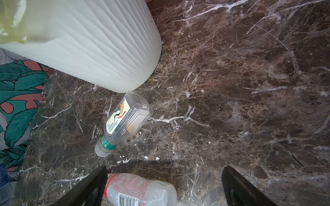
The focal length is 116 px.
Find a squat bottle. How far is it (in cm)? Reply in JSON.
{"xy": [125, 121], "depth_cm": 22.4}
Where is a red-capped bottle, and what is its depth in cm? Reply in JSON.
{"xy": [141, 190], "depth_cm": 18.7}
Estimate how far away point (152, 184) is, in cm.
19.0
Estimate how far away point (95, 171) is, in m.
0.084
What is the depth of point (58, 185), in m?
0.356
